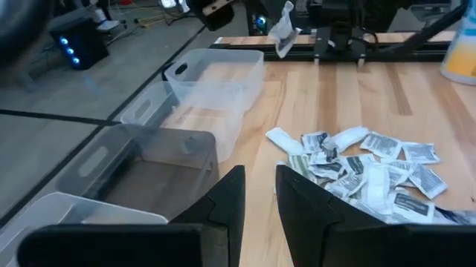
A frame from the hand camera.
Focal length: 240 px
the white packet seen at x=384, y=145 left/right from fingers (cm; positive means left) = -22.9
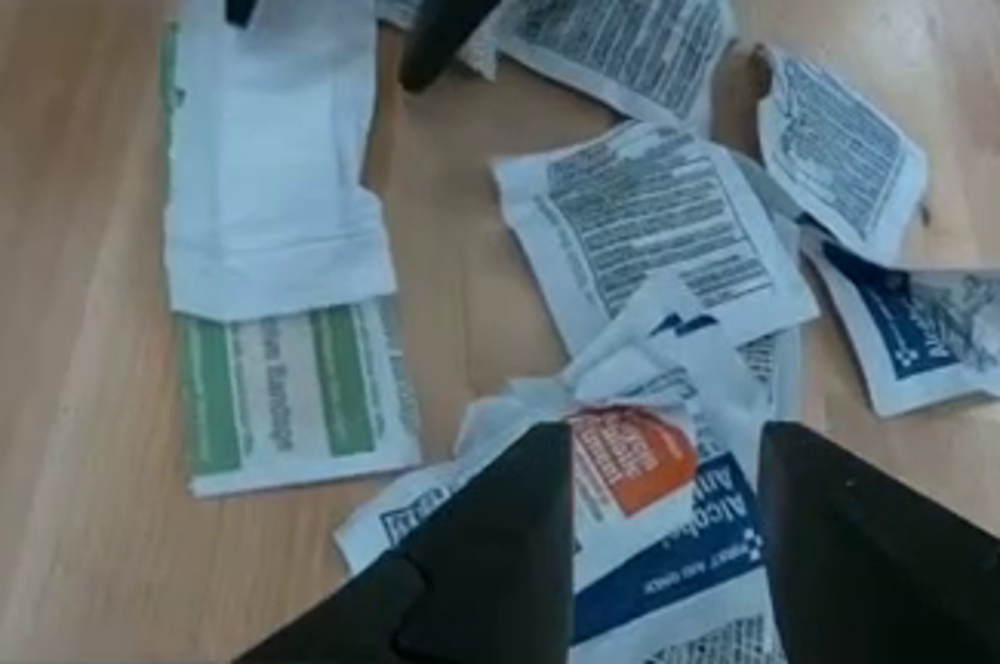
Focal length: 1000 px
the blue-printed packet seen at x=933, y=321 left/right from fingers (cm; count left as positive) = -6.1
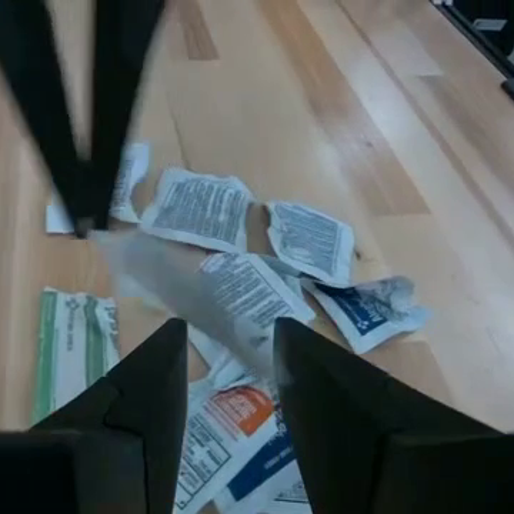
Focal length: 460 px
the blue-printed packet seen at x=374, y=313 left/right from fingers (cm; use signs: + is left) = -7.0
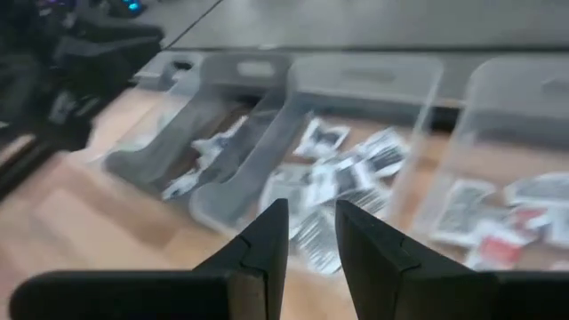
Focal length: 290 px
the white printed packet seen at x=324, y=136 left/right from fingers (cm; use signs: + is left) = -3.3
